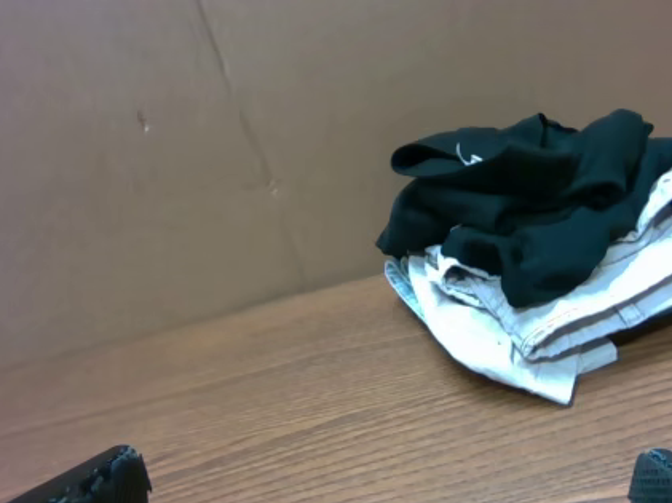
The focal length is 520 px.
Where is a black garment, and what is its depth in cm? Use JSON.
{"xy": [546, 197], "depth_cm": 39.0}
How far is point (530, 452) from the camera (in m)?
0.330
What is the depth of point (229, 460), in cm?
40.1
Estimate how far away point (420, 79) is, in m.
0.549
